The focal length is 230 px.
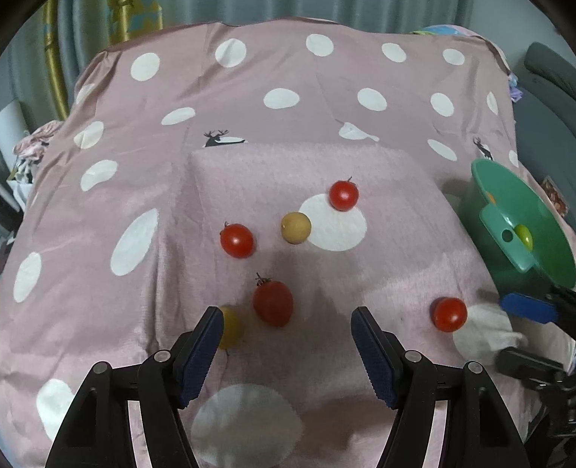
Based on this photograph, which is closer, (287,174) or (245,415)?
(245,415)

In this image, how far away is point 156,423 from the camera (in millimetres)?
38

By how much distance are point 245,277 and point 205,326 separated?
0.09m

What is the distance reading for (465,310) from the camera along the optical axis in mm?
139

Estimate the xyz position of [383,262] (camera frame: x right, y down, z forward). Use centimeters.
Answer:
(8.5, 2.4, 19.1)

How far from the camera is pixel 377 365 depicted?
7.4 centimetres

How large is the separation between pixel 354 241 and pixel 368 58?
1.648 ft

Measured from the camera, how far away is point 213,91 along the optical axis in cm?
40.3

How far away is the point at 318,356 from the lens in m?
0.14

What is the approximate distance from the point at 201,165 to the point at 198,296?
5.66 inches

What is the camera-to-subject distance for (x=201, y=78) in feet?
1.25

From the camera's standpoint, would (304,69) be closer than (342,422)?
No

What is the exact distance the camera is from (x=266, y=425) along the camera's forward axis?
0.10m

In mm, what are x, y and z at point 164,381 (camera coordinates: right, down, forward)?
(-41, 47, 56)

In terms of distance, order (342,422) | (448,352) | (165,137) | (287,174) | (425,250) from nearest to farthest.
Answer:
(342,422) < (448,352) < (425,250) < (287,174) < (165,137)

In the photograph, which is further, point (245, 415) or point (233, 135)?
point (233, 135)

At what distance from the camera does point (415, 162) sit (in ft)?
0.84

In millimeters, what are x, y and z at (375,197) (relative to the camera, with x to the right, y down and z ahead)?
(97, -42, 241)

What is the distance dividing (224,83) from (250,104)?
0.09 m

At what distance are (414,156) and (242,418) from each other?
0.41 m

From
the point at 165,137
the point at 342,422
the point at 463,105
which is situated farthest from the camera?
the point at 463,105

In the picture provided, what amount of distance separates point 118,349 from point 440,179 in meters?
0.42

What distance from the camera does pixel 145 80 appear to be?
34.6 centimetres
